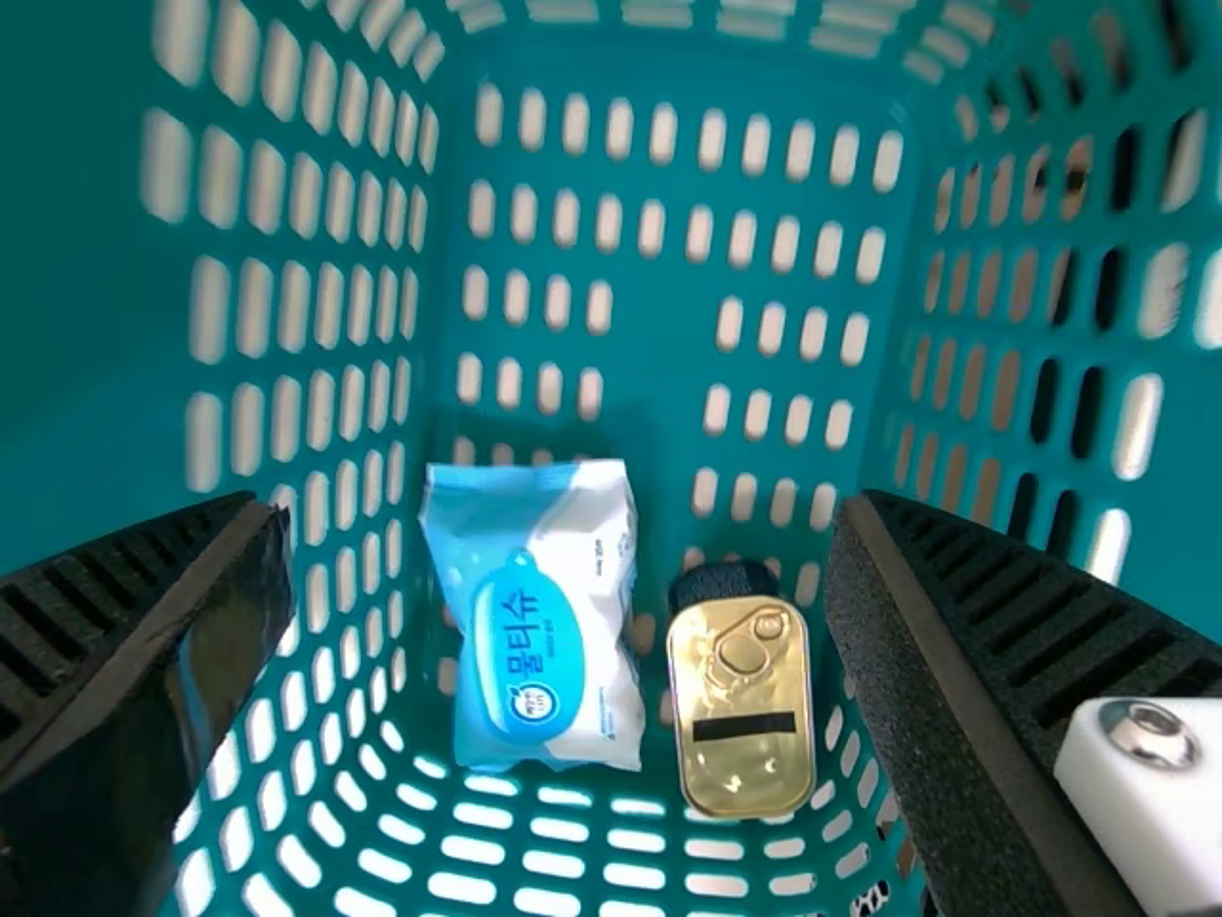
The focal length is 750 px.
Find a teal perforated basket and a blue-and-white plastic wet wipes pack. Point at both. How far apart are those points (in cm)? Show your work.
Teal perforated basket: at (653, 409), depth: about 32.8 cm
Blue-and-white plastic wet wipes pack: at (537, 734), depth: about 30.4 cm
Gap in the image plane: about 14.2 cm
Depth gap = 32.8 - 30.4 = 2.4 cm
Straight-line distance = sqrt(gap in the image plane^2 + depth gap^2) = sqrt(14.2^2 + 2.4^2) = 14.4 cm
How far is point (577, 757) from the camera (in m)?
0.31
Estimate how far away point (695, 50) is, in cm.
28.4
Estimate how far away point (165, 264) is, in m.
0.17
